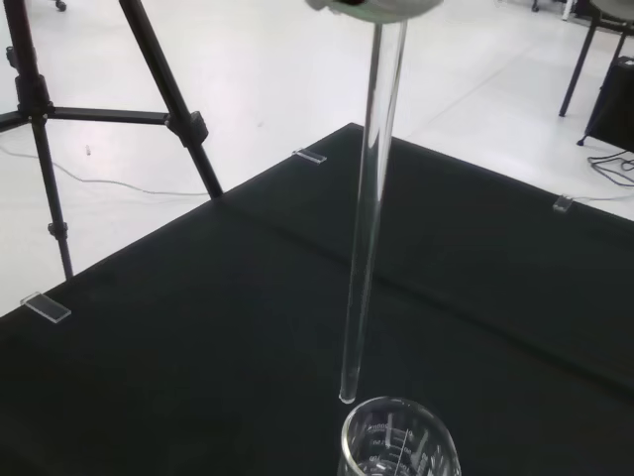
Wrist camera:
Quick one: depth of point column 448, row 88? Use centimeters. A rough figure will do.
360 cm

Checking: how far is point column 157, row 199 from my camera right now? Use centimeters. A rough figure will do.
225 cm

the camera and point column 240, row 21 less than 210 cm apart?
nope

